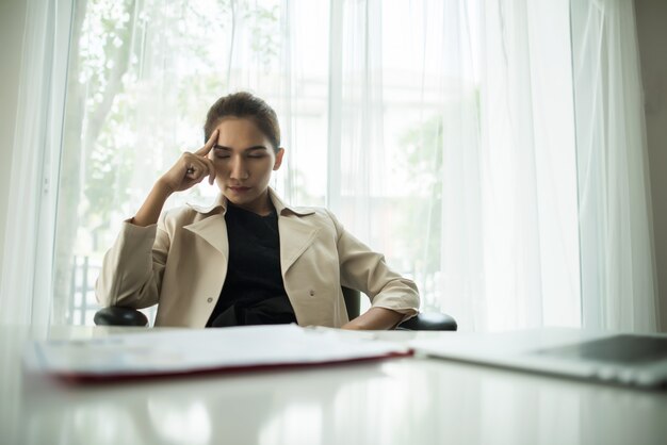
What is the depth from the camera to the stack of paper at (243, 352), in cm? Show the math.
Opposite edges: (26, 354), (412, 349)
True size across the line of sight ≈ 35.9 cm
Size in the image = √((412 - 26)² + (354 - 349)²) = 386 px
Focal length ≈ 500 px
Distance = focal length × true size / size in the image = 500 × 35.9 / 386 = 46.5 cm
